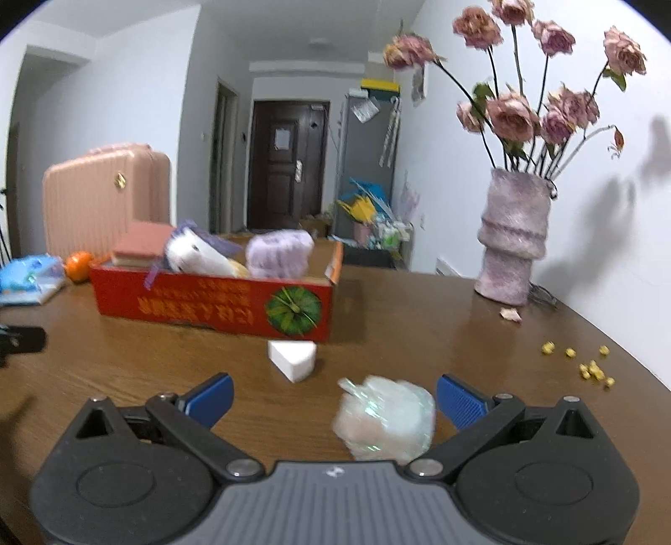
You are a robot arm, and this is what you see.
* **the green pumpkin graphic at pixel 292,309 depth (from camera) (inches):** 12.7
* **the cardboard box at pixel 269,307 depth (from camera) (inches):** 12.7
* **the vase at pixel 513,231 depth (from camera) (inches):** 18.0
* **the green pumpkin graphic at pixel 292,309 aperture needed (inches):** 2.1
